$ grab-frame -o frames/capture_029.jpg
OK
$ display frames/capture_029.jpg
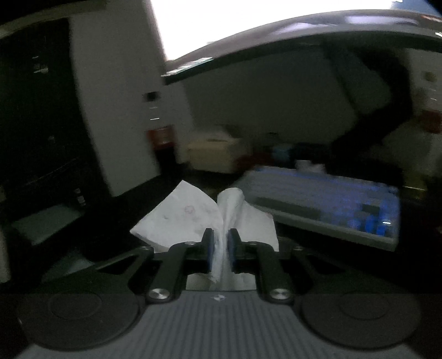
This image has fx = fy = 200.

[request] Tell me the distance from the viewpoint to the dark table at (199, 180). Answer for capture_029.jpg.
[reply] 21 in.
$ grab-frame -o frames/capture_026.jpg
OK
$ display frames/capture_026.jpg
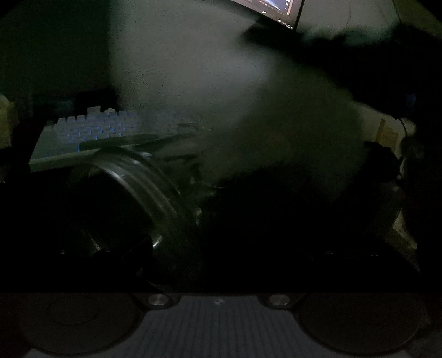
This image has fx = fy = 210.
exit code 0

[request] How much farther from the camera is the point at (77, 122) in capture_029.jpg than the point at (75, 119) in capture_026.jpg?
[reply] 26 in.
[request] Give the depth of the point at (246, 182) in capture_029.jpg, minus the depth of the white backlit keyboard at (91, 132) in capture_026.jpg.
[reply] 6 in.
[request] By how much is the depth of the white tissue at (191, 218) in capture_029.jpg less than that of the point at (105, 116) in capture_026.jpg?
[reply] 6 in.
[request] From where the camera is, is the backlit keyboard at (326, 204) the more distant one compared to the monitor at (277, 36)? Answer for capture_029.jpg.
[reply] Yes.
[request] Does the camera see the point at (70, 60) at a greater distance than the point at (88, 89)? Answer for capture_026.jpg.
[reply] No.
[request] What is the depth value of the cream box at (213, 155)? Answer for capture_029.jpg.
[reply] 21 in.
